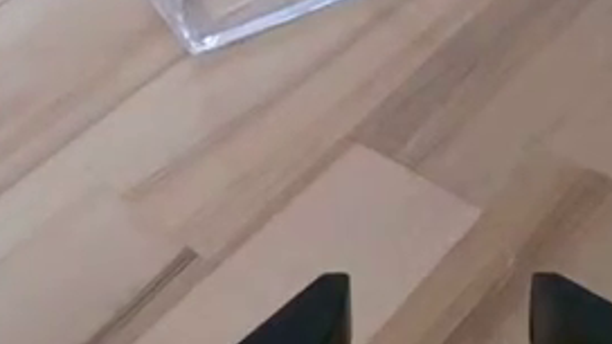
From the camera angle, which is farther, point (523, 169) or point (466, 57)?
point (466, 57)

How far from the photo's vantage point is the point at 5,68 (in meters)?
0.252

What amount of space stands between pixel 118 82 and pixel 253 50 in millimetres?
43

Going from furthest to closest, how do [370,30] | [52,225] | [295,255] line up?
[370,30] → [52,225] → [295,255]

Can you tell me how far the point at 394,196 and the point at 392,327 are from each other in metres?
0.037

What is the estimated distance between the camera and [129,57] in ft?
0.795

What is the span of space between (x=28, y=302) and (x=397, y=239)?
0.091 metres

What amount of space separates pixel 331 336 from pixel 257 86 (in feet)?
0.473

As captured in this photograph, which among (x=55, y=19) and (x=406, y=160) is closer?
(x=406, y=160)

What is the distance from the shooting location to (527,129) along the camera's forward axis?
0.188m

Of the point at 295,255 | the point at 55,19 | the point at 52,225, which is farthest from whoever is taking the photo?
the point at 55,19

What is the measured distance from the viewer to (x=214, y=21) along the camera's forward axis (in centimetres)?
24.6

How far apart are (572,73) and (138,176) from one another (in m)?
0.124

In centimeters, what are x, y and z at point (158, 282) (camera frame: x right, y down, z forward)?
(-3.5, 2.7, 18.0)

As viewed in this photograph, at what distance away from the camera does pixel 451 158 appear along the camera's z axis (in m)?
0.187

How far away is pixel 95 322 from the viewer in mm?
176

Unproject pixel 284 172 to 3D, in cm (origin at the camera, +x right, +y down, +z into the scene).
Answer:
(-0.5, 0.0, 19.6)

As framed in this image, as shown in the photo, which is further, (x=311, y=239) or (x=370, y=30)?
(x=370, y=30)

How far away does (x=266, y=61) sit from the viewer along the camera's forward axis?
0.228 m

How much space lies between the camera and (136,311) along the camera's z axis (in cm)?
17.6

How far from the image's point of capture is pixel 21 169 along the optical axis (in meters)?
0.217

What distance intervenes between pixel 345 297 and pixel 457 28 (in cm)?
14.5

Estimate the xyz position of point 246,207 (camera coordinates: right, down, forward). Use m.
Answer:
(-0.015, 0.009, 0.190)
